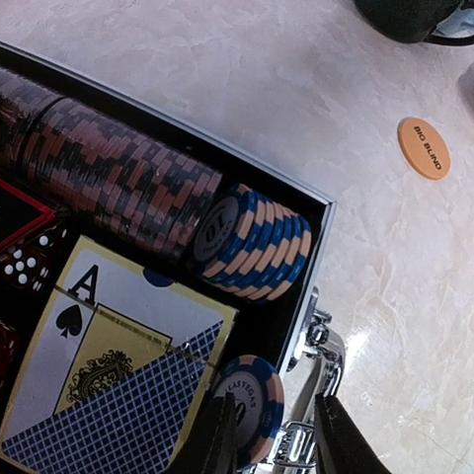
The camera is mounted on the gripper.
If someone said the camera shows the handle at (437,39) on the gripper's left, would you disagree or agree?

disagree

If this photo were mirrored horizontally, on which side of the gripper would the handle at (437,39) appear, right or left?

left

